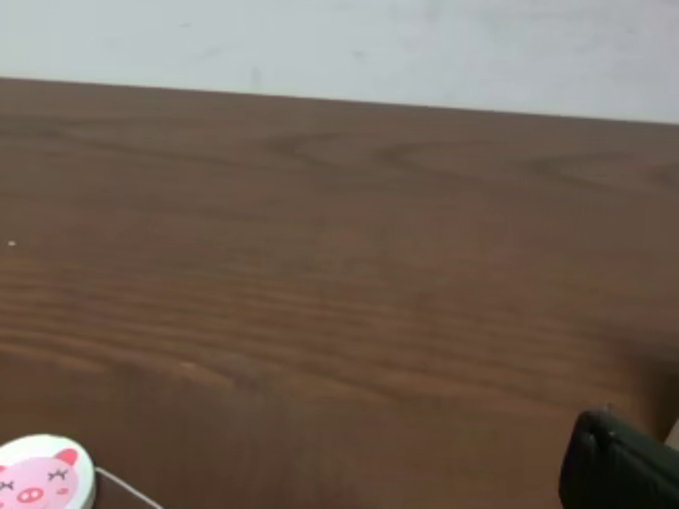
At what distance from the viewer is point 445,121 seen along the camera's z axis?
1.938 ft

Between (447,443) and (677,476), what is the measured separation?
0.783 feet

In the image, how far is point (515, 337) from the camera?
1.230 feet

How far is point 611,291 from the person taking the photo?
1.373 ft

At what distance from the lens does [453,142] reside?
1.831 ft

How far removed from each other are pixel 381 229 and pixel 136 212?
160mm

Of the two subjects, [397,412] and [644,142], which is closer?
[397,412]

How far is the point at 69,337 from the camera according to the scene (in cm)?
33.0

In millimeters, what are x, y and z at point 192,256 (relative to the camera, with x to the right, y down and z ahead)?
(-89, 1, 398)

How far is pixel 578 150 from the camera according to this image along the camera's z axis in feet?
1.865

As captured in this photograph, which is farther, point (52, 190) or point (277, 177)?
point (277, 177)

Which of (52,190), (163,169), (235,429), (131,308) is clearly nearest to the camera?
(235,429)

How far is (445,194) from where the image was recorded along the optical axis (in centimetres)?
49.1

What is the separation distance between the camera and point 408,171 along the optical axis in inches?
20.12

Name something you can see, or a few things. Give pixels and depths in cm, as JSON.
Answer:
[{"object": "stick", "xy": [30, 489], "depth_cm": 24.9}]

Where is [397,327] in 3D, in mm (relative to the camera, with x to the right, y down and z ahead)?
(29, 38, 370)

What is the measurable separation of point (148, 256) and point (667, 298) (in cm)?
30.1

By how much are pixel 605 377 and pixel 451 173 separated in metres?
0.203
